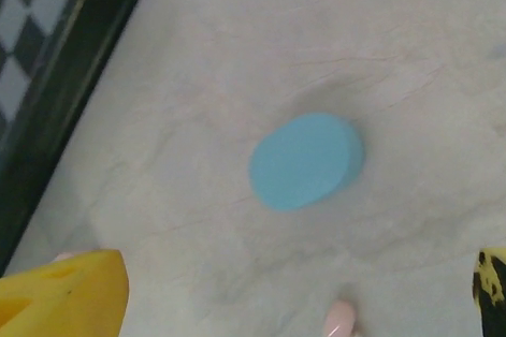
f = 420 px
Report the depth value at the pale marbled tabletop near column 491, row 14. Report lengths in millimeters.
187
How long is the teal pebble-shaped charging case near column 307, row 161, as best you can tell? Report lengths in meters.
0.062
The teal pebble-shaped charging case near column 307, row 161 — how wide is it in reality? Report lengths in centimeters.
4.1
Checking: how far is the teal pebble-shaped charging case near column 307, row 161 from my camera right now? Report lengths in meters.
0.203
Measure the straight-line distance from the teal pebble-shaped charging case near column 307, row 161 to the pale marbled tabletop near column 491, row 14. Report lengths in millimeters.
107
